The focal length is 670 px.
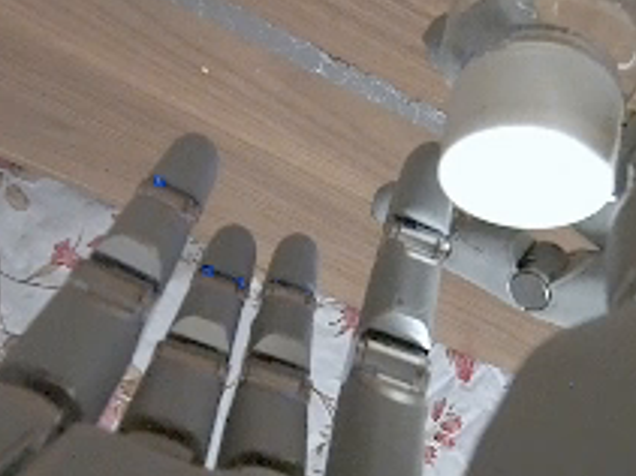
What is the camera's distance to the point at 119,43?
0.38 metres

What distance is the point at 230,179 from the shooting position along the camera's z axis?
1.560ft

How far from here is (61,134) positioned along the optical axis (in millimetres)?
484

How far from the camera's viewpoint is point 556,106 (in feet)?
0.49

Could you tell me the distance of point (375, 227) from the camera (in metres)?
0.48

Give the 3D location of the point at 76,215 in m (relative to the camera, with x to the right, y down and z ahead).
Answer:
(-0.197, -0.014, 0.555)

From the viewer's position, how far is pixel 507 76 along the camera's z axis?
0.15 meters

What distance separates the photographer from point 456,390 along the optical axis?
2.055 feet

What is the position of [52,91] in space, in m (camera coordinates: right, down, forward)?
(-0.168, -0.083, 0.441)

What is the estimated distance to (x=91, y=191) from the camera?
1.786ft

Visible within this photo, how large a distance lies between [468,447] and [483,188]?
1.641 feet

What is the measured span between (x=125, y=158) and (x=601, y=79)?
0.39 meters

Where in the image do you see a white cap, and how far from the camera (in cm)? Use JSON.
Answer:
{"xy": [532, 158], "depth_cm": 15.3}
